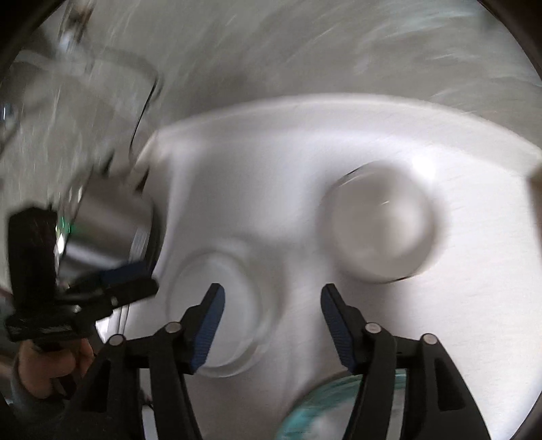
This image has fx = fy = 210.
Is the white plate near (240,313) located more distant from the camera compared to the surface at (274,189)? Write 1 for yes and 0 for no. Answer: 0
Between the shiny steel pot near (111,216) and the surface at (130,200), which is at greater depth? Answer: The surface at (130,200).
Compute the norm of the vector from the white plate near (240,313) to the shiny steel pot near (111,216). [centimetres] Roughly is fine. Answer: Approx. 28 cm.
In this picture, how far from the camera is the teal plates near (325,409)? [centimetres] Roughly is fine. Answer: Approx. 15 cm.
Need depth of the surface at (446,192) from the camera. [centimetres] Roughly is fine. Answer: Approx. 18 cm.
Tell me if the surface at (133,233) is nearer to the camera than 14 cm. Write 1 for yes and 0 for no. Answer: 0
